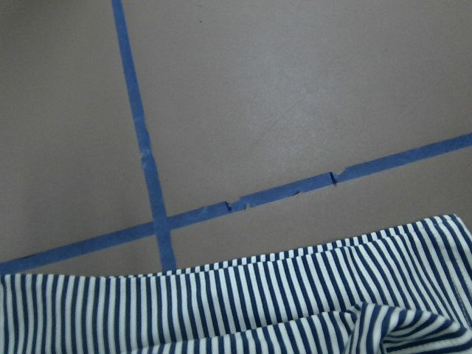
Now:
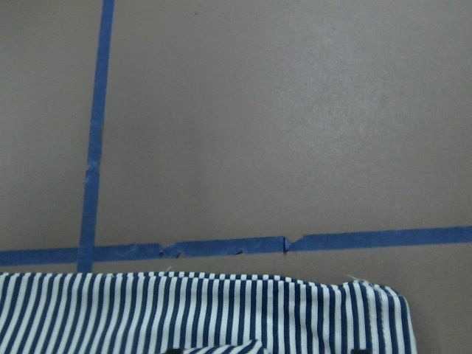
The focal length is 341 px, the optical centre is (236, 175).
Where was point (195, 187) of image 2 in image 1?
[243, 151]
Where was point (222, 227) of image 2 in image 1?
[276, 177]
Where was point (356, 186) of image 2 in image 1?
[375, 122]
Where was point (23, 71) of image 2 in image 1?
[57, 90]
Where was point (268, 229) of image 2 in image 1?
[315, 170]
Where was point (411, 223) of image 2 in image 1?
[426, 140]
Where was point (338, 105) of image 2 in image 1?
[340, 68]
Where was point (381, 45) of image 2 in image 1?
[358, 20]
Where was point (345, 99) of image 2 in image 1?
[344, 62]
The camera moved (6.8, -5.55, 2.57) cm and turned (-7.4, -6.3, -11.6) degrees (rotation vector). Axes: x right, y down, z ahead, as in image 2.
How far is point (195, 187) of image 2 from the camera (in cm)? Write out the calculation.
Same point in image 1: (243, 151)
Lens distortion: small
With the camera's turn undone = (243, 151) rotated by (7.4, 6.3, 11.6) degrees = (290, 112)
Disparity in x = 290 - 195 = 95 px
Pixels from centre = 290 - 236 = 54 px
Depth = (focal length * move right - pixels from centre * move ahead) / disparity = (341 * 6.8 - 54 * 2.57) / 95 = (2318.8 - 138.78) / 95 = 2180.02 / 95 = 22.9 cm
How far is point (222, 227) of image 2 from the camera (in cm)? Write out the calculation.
Same point in image 1: (276, 177)
Lens distortion: small
With the camera's turn undone = (276, 177) rotated by (7.4, 6.3, 11.6) degrees = (318, 145)
Disparity in x = 318 - 222 = 96 px
Pixels from centre = 318 - 236 = 82 px
Depth = (focal length * move right - pixels from centre * move ahead) / disparity = (341 * 6.8 - 82 * 2.57) / 96 = (2318.8 - 210.74) / 96 = 2108.06 / 96 = 22.0 cm
